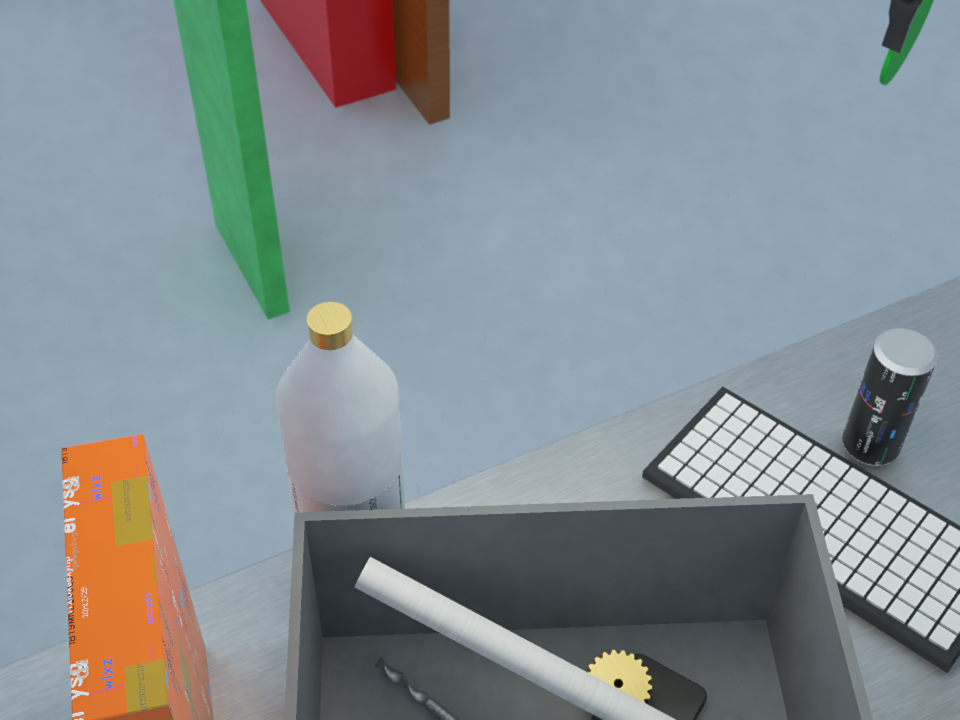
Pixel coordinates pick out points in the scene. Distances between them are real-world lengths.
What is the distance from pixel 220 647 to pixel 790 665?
0.454m

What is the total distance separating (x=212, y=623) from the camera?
1.090 metres

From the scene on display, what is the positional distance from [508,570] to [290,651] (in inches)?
7.96

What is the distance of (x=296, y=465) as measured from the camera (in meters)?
0.965

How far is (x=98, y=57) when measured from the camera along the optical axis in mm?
2878

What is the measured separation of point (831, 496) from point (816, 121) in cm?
175.8

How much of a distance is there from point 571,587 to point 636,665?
77 millimetres

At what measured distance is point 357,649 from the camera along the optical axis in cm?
107.2

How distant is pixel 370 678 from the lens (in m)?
1.055

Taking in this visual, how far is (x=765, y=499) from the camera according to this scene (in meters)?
0.971

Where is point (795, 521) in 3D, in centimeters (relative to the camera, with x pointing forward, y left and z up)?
(98.7, -23.5, -12.0)

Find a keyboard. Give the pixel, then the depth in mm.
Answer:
[857, 512], 1150 mm

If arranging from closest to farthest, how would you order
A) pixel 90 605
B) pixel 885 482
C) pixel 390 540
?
pixel 90 605 < pixel 390 540 < pixel 885 482

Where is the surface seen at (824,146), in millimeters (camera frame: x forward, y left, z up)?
(2706, -704, 436)

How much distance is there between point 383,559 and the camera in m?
0.997

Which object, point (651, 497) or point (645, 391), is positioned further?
point (645, 391)

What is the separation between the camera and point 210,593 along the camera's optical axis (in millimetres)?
1109

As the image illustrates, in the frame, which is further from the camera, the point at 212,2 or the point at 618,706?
the point at 212,2
